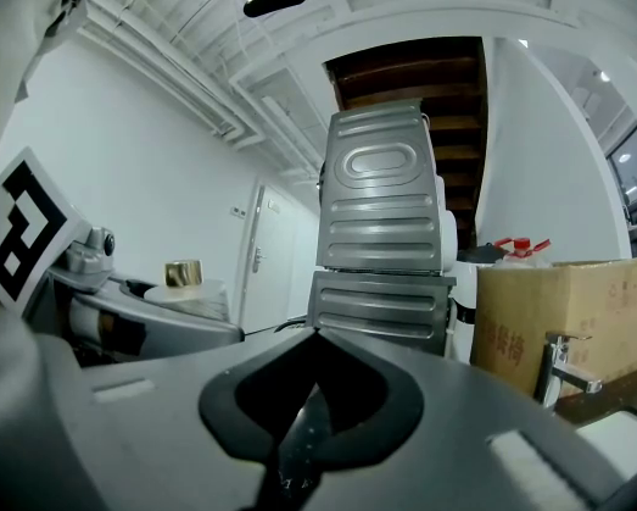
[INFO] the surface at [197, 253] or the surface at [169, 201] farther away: surface at [197, 253]
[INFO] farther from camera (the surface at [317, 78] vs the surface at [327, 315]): surface at [317, 78]
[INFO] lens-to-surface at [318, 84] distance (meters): 1.126
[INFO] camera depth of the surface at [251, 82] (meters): 1.110
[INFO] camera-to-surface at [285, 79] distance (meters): 1.227
